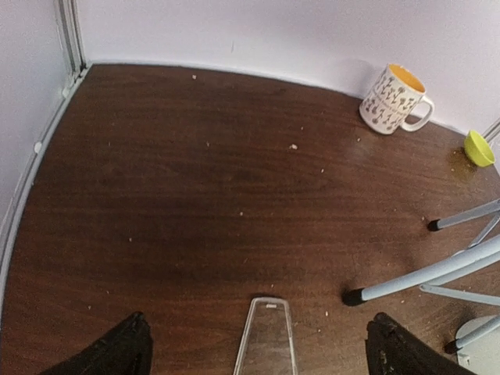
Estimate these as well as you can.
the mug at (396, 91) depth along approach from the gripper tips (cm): 36
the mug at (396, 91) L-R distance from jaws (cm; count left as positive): -23
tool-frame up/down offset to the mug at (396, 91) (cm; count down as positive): -9
